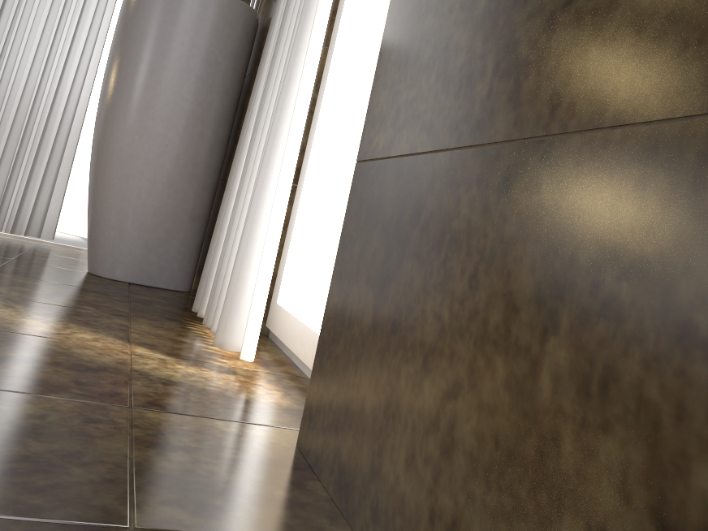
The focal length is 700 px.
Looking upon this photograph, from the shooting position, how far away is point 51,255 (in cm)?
243

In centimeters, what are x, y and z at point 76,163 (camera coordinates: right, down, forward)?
(-199, -72, 503)

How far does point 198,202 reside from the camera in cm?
214

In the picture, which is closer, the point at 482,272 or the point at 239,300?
the point at 482,272

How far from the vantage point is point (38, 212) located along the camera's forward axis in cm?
266

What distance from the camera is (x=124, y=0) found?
208cm

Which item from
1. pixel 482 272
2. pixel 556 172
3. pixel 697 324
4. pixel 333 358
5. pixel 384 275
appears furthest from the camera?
pixel 333 358

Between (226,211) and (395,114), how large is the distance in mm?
827

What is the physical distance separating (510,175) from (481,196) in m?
0.04

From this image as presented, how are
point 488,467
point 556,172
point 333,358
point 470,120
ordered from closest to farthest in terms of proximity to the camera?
1. point 556,172
2. point 488,467
3. point 470,120
4. point 333,358

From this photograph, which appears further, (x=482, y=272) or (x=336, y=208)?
(x=336, y=208)

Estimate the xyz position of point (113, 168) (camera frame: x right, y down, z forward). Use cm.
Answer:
(-70, -28, 205)

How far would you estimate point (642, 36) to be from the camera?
16.3 inches

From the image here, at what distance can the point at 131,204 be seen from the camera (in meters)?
2.07

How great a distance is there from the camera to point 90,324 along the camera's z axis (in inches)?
55.4

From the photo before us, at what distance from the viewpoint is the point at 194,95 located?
6.67 ft

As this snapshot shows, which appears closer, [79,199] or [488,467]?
[488,467]

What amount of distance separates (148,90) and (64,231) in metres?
2.24

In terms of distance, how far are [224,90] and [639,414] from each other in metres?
1.89

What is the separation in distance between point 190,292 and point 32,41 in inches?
49.0

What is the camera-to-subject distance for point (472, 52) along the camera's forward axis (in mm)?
644

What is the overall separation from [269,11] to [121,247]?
845 millimetres

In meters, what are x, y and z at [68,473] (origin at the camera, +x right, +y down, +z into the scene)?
(-0.26, 0.18, 0.70)
